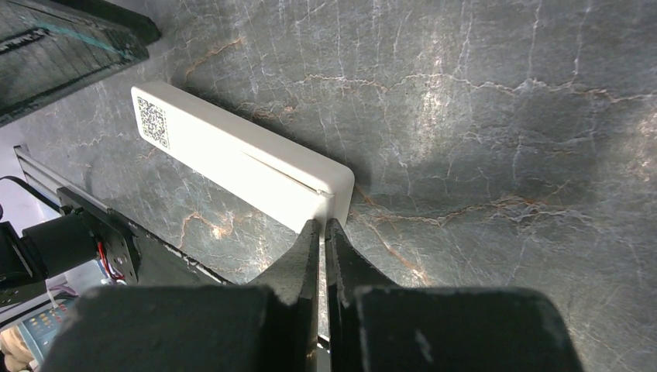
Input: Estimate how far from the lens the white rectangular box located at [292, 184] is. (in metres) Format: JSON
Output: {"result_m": 0.145}
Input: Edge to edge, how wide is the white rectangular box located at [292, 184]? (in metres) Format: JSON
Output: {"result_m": 0.038}
